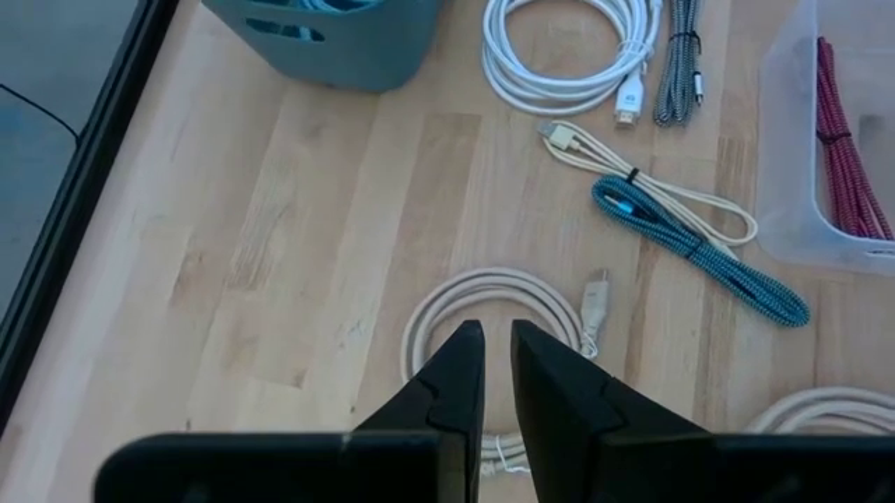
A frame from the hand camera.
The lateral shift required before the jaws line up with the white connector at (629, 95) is 5.1 inches right.
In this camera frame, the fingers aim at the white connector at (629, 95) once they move up.
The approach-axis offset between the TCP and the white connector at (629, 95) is 11.2 inches.
